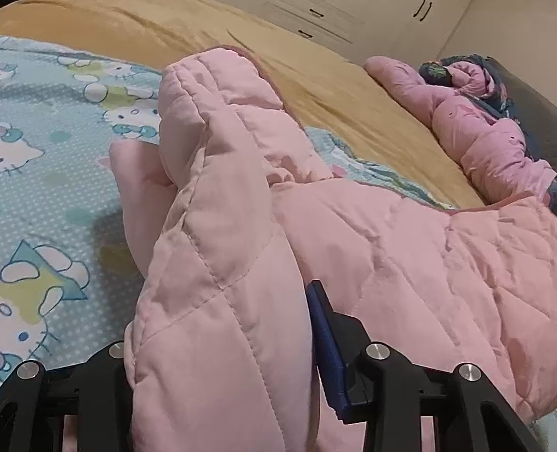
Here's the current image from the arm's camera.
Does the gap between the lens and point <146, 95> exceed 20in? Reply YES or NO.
NO
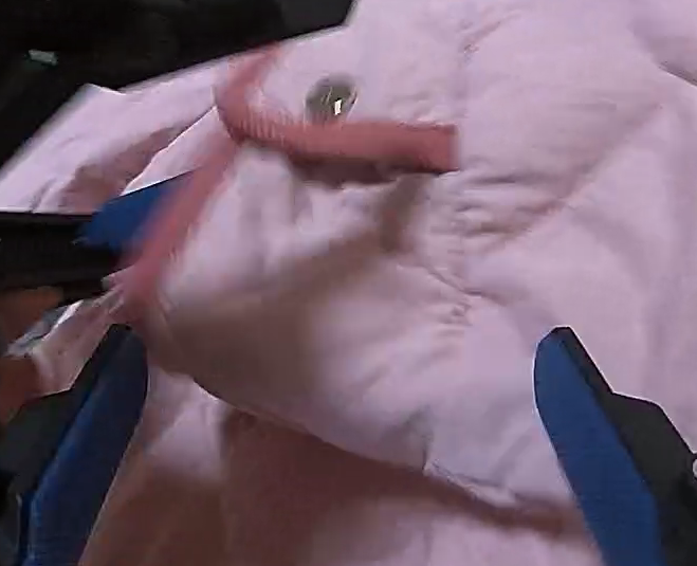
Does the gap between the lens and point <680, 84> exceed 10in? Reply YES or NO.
NO
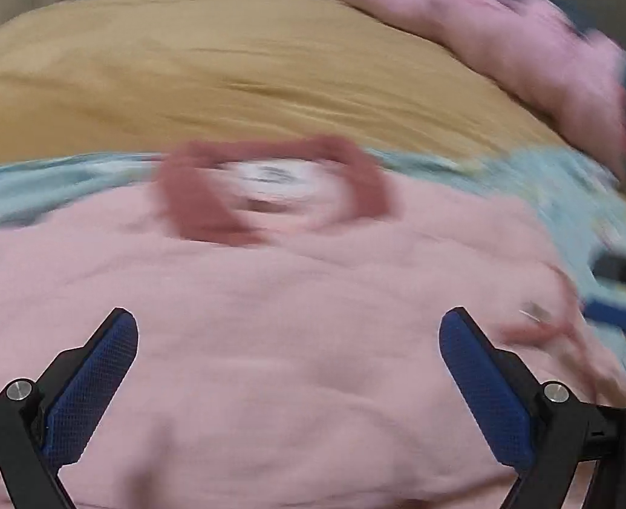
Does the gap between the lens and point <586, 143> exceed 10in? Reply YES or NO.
YES
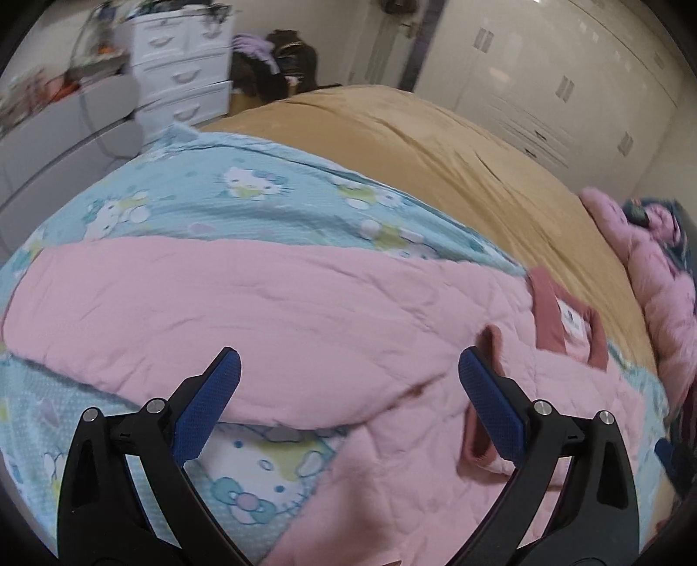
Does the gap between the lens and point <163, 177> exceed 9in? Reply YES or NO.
YES
